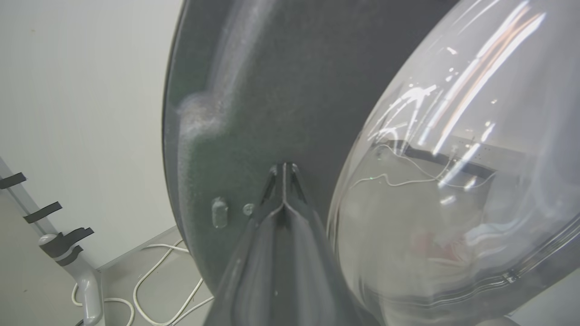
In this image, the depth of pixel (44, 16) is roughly 16.6 in.
